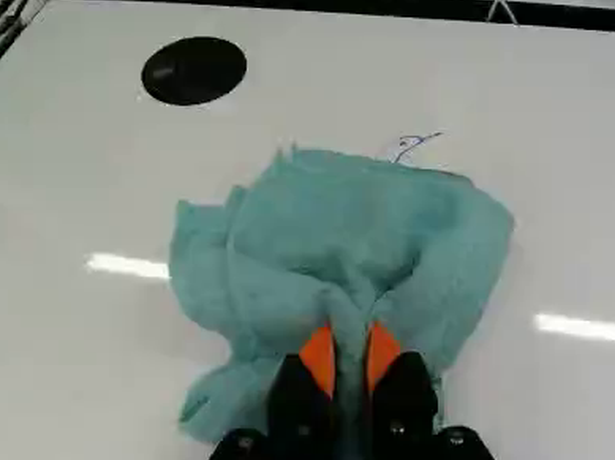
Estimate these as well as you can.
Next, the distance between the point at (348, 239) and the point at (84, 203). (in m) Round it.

0.20 m

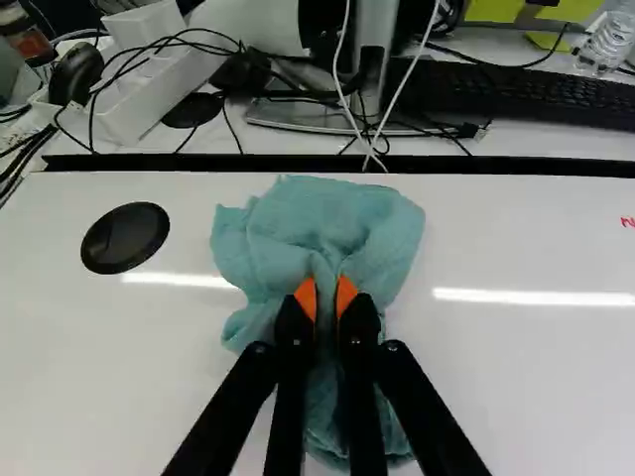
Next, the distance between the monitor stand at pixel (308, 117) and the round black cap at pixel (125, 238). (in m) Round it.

0.26 m

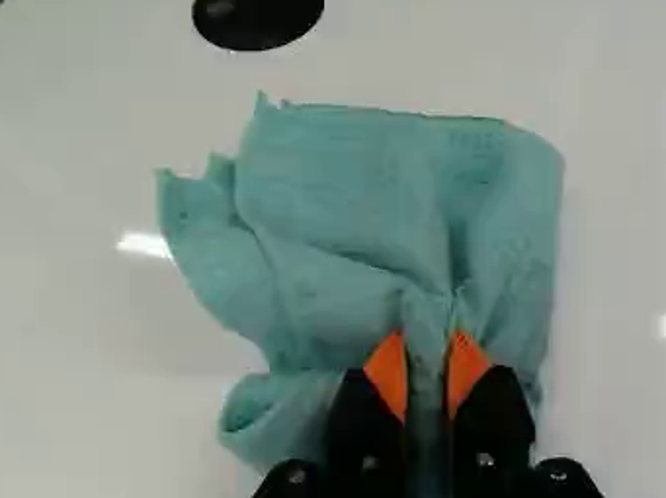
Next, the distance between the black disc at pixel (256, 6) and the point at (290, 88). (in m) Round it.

0.08 m

